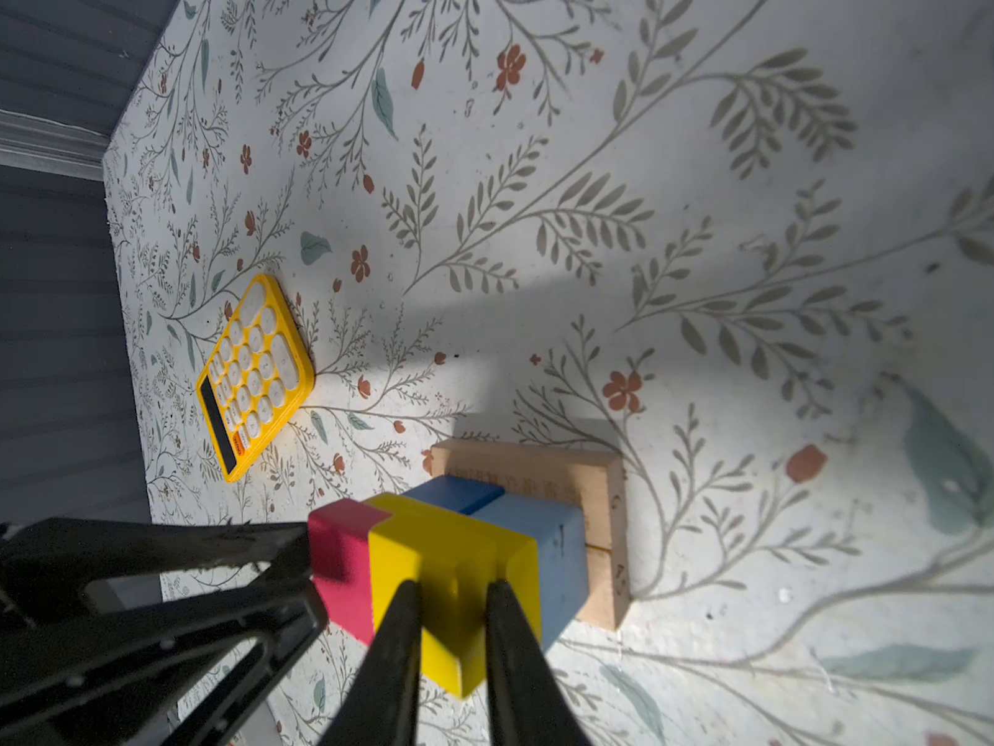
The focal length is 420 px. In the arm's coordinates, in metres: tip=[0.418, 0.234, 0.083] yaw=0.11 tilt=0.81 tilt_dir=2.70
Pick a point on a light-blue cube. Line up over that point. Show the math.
Light-blue cube: at (554, 549)
Going straight down, the gripper lands at: (449, 602)
Offset right in the picture ~ 0.006 m
Offset up in the picture ~ 0.000 m
Picture right, in the arm's axes = (cos(yaw), sin(yaw)) = (cos(0.11), sin(0.11)) = (0.994, 0.110)
Picture up, in the arm's axes = (-sin(yaw), cos(yaw)) = (-0.110, 0.994)
Move = offset right * picture right + offset up * picture up = 0.006 * (0.994, 0.110) + 0.000 * (-0.110, 0.994) = (0.006, 0.001) m
Goal = tip + move = (0.418, 0.234) + (0.006, 0.001) = (0.424, 0.235) m
Length of the move = sqrt(0.006**2 + 0.001**2) = 0.006 m
Lined up already (within 0.02 m)? 0.006 < 0.02, so yes
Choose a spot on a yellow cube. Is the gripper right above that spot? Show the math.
Yellow cube: at (446, 535)
Going straight down, the gripper lands at: (449, 602)
Offset right in the picture ~ -0.008 m
Offset up in the picture ~ 0.010 m
Picture right, in the arm's axes = (cos(yaw), sin(yaw)) = (cos(0.11), sin(0.11)) = (0.994, 0.110)
Picture up, in the arm's axes = (-sin(yaw), cos(yaw)) = (-0.110, 0.994)
Move = offset right * picture right + offset up * picture up = -0.008 * (0.994, 0.110) + 0.010 * (-0.110, 0.994) = (-0.009, 0.009) m
Goal = tip + move = (0.418, 0.234) + (-0.009, 0.009) = (0.409, 0.243) m
Length of the move = sqrt((-0.009)**2 + 0.009**2) = 0.013 m
Lined up (within 0.02 m)? 0.013 < 0.02, so yes
